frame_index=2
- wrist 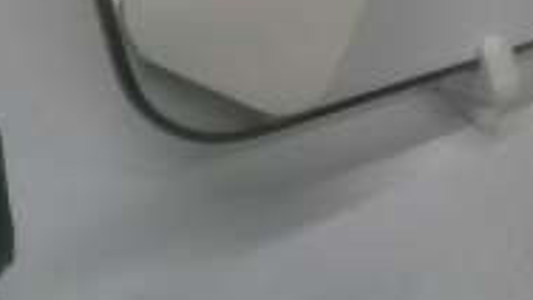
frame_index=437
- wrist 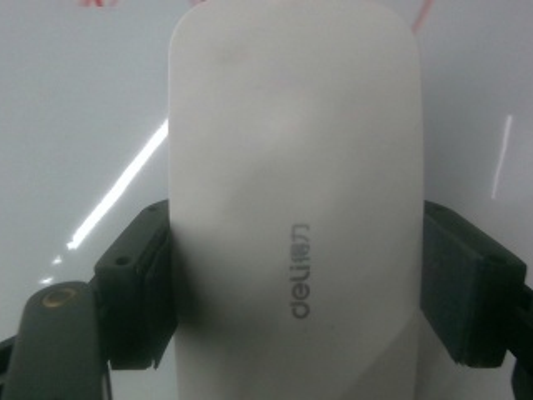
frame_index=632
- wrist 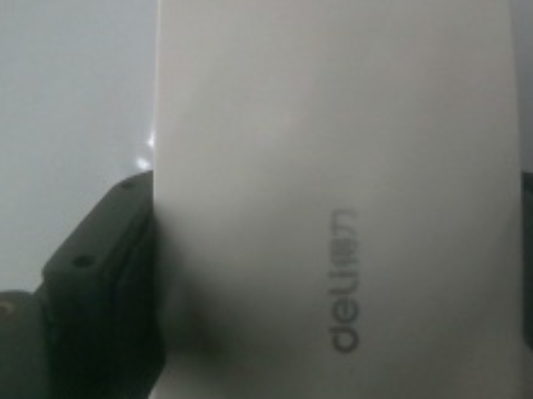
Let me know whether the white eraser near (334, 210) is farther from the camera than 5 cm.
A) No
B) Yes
B
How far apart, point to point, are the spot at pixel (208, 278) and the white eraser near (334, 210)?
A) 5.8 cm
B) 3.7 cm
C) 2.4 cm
C
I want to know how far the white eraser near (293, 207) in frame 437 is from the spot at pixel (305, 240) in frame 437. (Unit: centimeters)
0.9 cm
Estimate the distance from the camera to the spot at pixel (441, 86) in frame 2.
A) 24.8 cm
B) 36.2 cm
A
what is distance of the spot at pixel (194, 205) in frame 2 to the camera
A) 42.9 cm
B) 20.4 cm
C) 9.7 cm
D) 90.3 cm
B
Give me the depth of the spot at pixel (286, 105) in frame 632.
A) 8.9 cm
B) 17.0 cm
A
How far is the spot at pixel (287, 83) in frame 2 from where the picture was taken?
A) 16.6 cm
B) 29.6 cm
A
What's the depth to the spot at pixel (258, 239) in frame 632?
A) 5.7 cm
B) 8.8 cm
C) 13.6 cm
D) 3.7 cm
B
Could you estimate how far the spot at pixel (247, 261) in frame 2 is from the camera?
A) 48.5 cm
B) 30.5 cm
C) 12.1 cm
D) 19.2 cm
D
